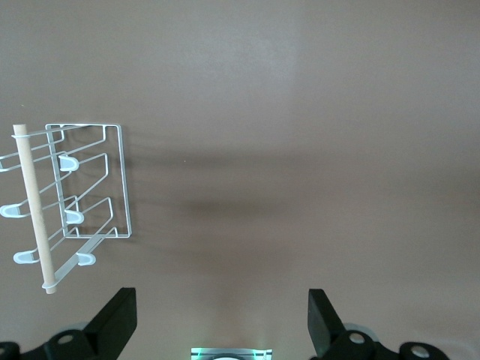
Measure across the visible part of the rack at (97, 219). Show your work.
Physical span ≈ 26.5 cm
Edges: (56, 124), (70, 270)
Apparent span = √((70 - 56)² + (270 - 124)²) = 147 px
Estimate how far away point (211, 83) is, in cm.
51.4
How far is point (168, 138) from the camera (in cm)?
54.1
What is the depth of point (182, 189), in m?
0.571
